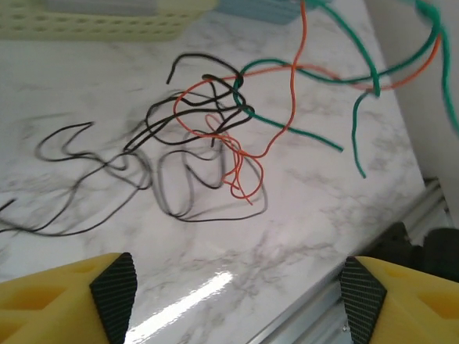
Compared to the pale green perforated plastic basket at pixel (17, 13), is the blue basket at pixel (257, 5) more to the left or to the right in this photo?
right
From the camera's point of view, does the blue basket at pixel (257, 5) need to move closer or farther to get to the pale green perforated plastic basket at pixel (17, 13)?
closer
